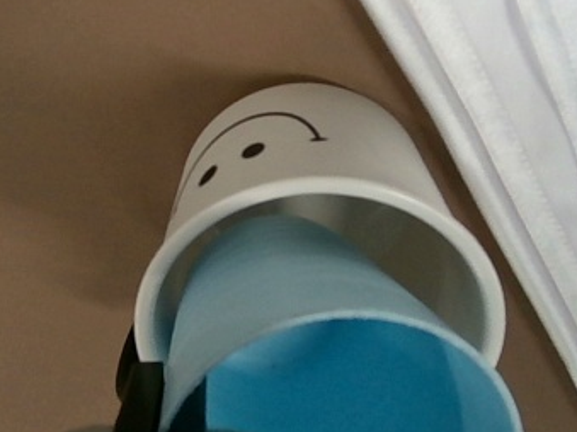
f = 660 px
What's the camera depth reading for the white mug at pixel 307,165?
Answer:
6.4 in.
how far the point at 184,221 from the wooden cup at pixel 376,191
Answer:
I can't find the wooden cup in this picture.
